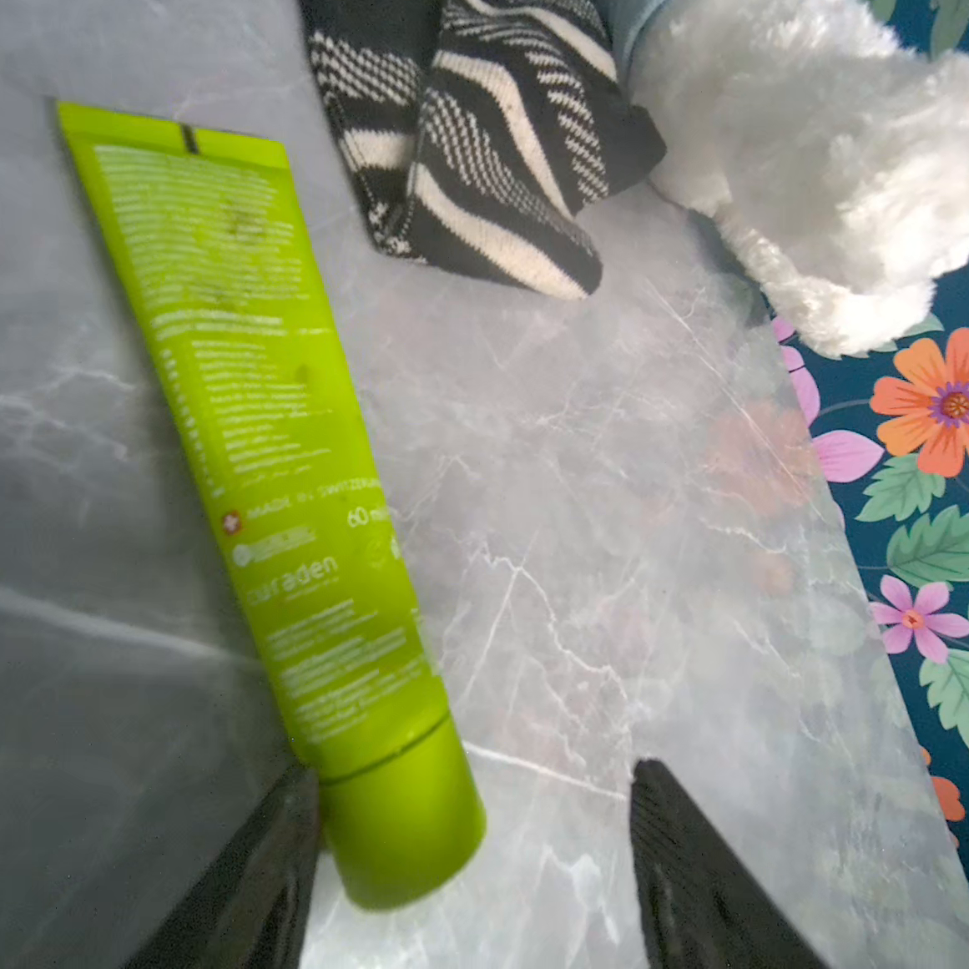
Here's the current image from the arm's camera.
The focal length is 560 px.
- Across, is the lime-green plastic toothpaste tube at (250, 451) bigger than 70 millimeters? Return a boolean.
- False
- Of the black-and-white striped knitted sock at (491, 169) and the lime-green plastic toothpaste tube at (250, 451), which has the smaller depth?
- The lime-green plastic toothpaste tube
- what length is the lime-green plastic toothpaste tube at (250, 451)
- 5.8 inches
